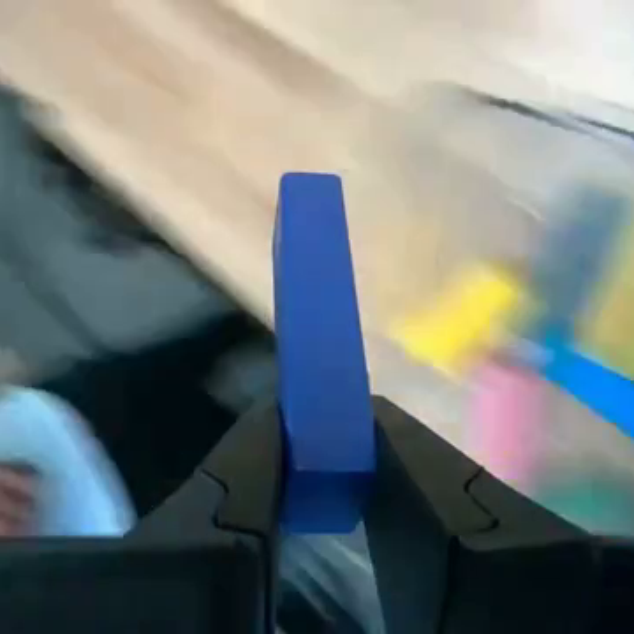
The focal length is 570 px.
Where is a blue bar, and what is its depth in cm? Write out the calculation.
Location: (324, 381)
Edge pixels: (279, 354), (364, 350)
Size in the image = sqrt((364 - 279)^2 + (354 - 350)^2) = 85 px
True size ≈ 1.5 cm
Distance = focal length * true size / size in the image = 570 * 1.5 / 85 = 10.1 cm
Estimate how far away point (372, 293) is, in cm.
37.9
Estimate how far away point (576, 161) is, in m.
0.267
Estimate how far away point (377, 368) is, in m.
0.399
